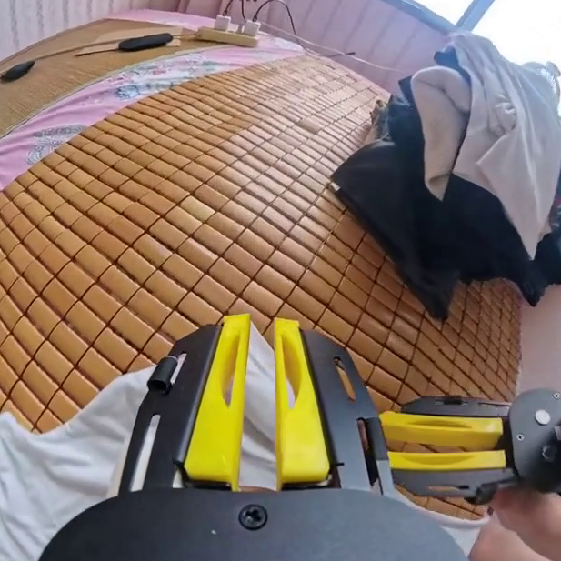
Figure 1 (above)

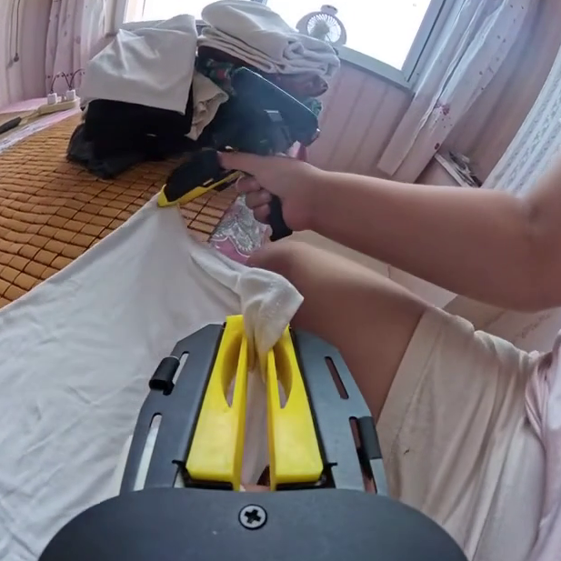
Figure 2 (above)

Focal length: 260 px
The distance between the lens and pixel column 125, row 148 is 47cm.
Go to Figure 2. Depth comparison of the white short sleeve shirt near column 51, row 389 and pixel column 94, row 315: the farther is pixel column 94, row 315.
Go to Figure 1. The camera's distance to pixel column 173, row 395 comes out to 7cm.
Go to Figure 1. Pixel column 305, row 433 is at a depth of 7cm.
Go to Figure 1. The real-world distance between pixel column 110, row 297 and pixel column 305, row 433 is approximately 23cm.
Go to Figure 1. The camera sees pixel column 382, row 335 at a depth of 29cm.
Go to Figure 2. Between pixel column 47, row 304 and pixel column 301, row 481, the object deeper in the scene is pixel column 47, row 304.
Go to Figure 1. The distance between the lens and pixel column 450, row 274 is 32cm.
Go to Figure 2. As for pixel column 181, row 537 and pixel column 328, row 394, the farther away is pixel column 328, row 394.
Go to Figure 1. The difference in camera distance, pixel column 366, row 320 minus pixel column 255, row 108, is -14cm.
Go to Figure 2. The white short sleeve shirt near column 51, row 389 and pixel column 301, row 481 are 25cm apart.
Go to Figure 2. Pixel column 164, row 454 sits 5cm from the camera.
